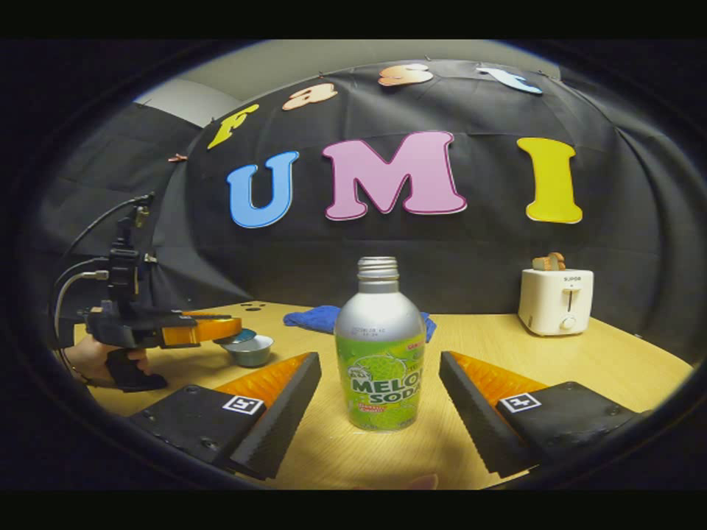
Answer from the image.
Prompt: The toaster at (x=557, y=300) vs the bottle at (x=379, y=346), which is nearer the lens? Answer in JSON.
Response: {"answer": "bottle"}

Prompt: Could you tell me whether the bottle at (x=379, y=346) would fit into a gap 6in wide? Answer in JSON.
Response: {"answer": true}

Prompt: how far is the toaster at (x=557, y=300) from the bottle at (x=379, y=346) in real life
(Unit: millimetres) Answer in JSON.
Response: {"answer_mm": 323}

